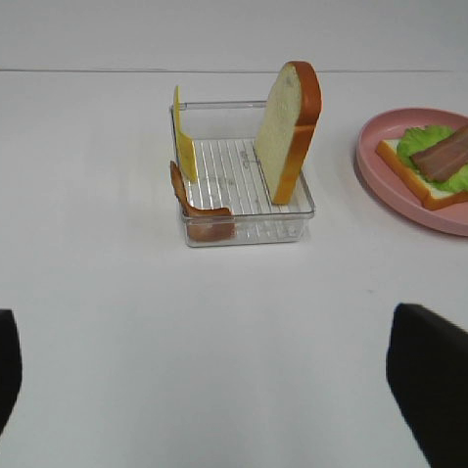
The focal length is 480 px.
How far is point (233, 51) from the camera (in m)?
0.771
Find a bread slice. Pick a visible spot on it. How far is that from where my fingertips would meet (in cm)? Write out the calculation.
Where the fingertips would meet: pixel (203, 340), depth: about 12.1 cm
Bread slice: pixel (294, 103), depth: about 47.9 cm
Ahead = object depth - fingertip depth = 47.9 - 12.1 = 35.8 cm
Right of the fingertips: about 8.9 cm
Down from the fingertips: about -14.1 cm
Straight-line distance = sqrt(ahead^2 + right^2 + down^2) = sqrt(35.8^2 + 8.9^2 + (-14.1)^2) = 39.5 cm
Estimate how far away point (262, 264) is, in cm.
48.6
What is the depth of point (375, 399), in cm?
39.8
